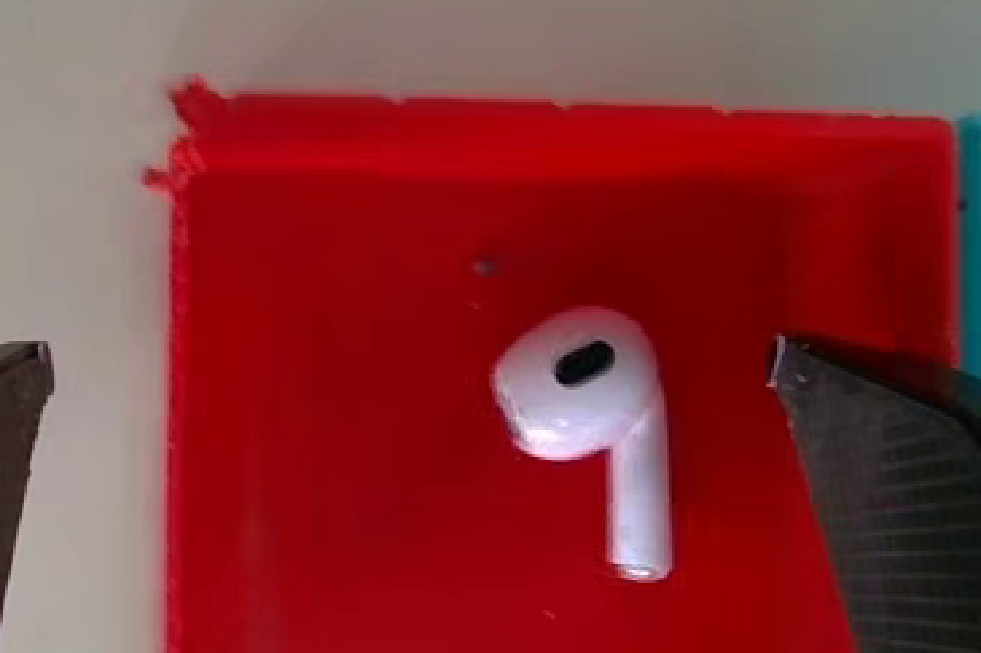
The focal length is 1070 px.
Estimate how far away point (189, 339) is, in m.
0.12
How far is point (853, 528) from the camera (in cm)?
8.8
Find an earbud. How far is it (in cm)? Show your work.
Location: (579, 380)
Edge pixels: (551, 321), (663, 577)
Size in pixels = √((663 − 551)² + (577 − 321)²) = 279 px
True size ≈ 3.2 cm
Depth = focal length × true size ÷ size in pixels = 1070 × 3.2 ÷ 279 = 12.3 cm
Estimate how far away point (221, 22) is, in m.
0.13
